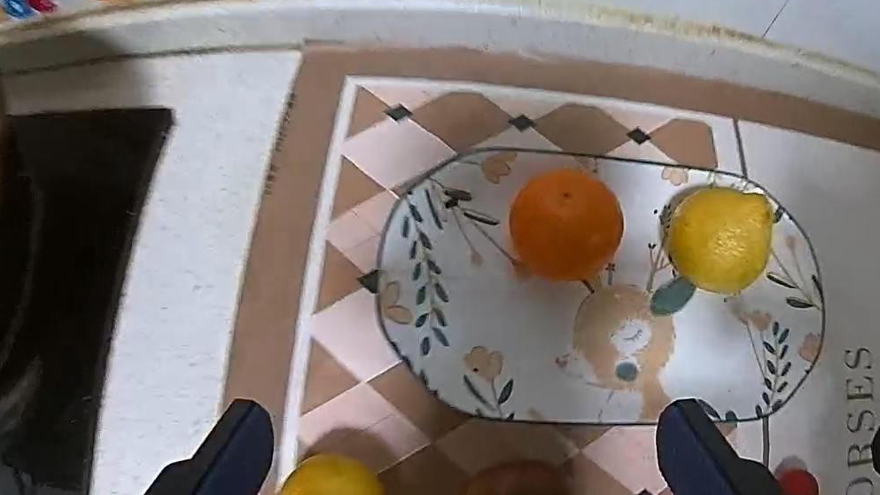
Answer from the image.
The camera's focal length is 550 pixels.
A point one quarter of the way from the orange fruit located at (565, 223) toward the lemon lies on which side of the orange fruit located at (565, 223), left or right?
(a) right (b) left
a

Which should a helper touch first if told to work through the objects from right to left in this photo, the lemon or the orange fruit located at (565, 223)?
(a) the lemon (b) the orange fruit
a

